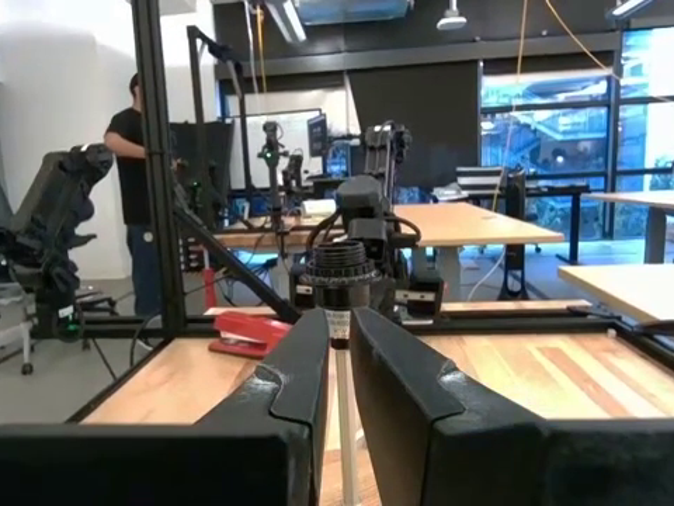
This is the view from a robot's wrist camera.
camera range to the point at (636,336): 0.68 meters
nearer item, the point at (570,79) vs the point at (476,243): The point at (476,243)
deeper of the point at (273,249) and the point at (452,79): The point at (452,79)
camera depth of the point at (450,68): 4.46 meters
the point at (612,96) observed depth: 4.48 meters
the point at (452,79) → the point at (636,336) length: 4.25 meters
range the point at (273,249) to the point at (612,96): 3.99 meters
